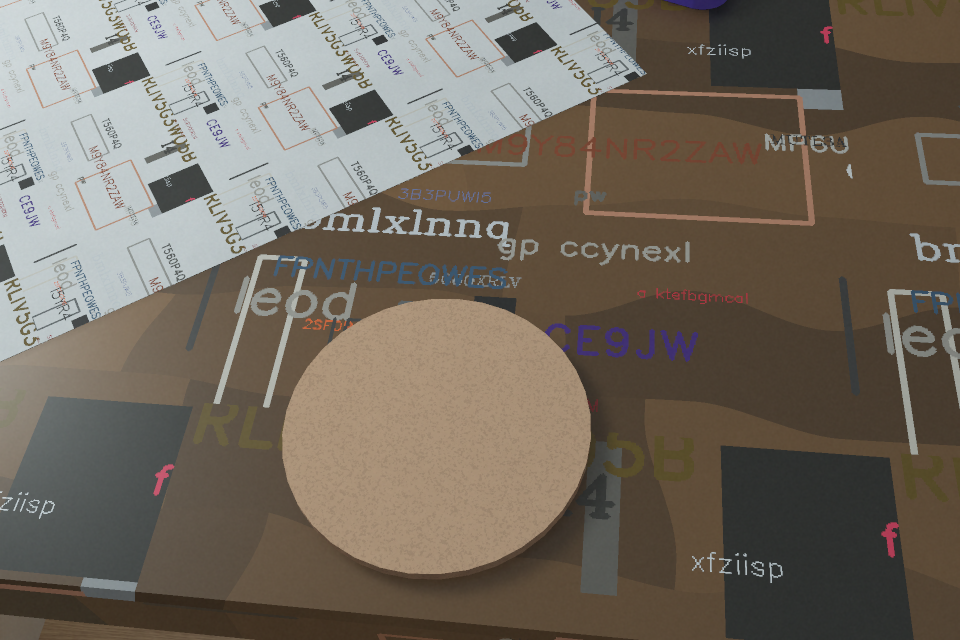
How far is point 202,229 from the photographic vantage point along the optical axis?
0.332 metres

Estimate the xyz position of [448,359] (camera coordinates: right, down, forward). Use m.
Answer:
(-0.009, 0.012, 0.293)

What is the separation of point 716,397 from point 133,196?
8.22 inches

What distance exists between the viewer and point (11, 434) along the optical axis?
0.292 metres

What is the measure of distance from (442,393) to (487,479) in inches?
1.21

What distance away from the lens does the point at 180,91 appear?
37.2 centimetres

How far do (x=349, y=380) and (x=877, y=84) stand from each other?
21.8 cm

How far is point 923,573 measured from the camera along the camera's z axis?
0.253m

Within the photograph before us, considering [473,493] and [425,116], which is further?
[425,116]

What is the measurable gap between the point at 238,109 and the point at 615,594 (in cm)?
22.4

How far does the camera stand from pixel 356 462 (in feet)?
0.903

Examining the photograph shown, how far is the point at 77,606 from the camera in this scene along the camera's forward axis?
27.3cm

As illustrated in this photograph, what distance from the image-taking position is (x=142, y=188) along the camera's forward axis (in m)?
0.345

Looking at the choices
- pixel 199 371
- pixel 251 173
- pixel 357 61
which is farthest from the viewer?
pixel 357 61

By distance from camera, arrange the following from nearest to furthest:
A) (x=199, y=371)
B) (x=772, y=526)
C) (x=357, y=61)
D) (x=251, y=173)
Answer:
(x=772, y=526), (x=199, y=371), (x=251, y=173), (x=357, y=61)

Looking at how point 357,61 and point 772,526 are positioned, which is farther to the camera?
point 357,61

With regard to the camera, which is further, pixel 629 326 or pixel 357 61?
pixel 357 61

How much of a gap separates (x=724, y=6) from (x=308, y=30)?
163mm

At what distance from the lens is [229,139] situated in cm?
35.6

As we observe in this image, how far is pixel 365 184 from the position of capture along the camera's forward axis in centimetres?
34.0

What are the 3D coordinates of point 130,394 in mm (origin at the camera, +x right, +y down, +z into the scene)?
(-106, 23, 297)

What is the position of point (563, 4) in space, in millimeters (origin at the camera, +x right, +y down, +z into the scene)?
(33, -125, 388)

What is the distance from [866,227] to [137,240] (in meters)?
0.241
